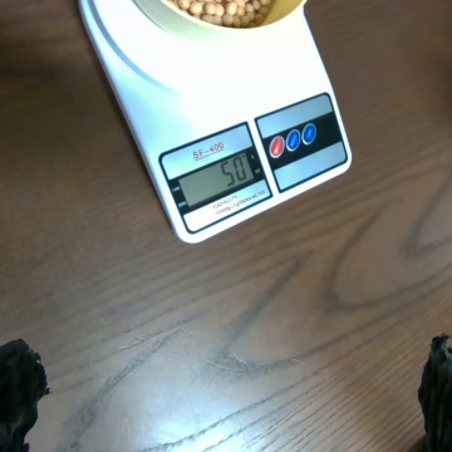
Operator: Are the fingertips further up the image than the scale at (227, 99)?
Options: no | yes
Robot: no
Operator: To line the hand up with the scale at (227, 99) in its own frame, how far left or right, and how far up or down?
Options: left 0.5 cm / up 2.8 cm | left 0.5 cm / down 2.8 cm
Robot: left 0.5 cm / up 2.8 cm
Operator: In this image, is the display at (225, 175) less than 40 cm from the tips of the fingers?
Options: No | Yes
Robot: Yes
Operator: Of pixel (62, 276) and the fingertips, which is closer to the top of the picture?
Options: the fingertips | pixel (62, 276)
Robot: pixel (62, 276)
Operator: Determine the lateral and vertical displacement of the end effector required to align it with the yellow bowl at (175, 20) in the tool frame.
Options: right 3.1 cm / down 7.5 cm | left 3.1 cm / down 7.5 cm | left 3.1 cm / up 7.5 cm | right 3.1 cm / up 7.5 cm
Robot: left 3.1 cm / up 7.5 cm
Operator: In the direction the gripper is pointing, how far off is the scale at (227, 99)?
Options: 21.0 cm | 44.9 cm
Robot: 21.0 cm
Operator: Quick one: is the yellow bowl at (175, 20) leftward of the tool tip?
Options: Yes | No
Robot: Yes
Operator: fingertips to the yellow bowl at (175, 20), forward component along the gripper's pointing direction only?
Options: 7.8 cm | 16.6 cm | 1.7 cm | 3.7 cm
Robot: 16.6 cm
